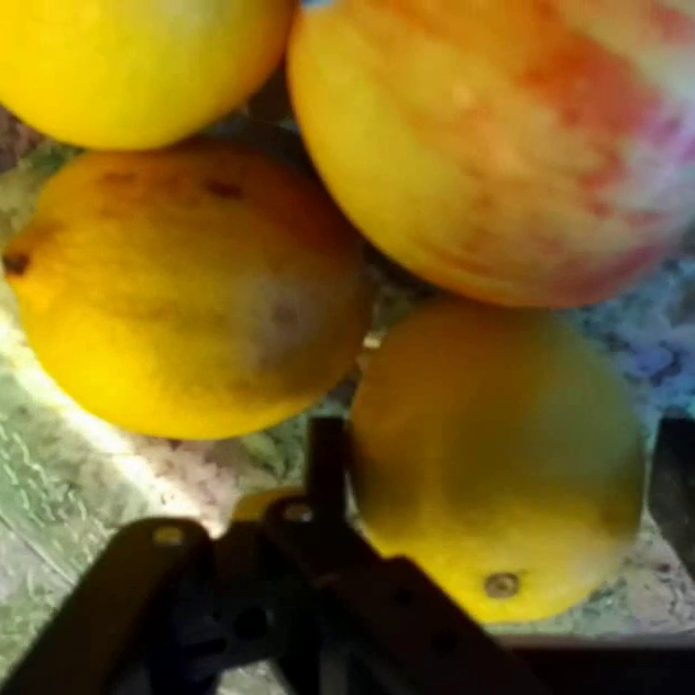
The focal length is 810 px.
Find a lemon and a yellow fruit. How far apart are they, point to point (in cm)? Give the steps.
Lemon: pixel (498, 466), depth ≈ 13.1 cm
Yellow fruit: pixel (112, 68), depth ≈ 11.3 cm
Gap across the image ≈ 8.1 cm
Depth gap = 13.1 - 11.3 = 1.8 cm
Distance = sqrt(gap across the image^2 + depth gap^2) = sqrt(8.1^2 + 1.8^2) = 8.3 cm
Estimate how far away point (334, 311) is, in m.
0.14
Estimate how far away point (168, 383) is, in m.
0.14
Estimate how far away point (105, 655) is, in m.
0.09
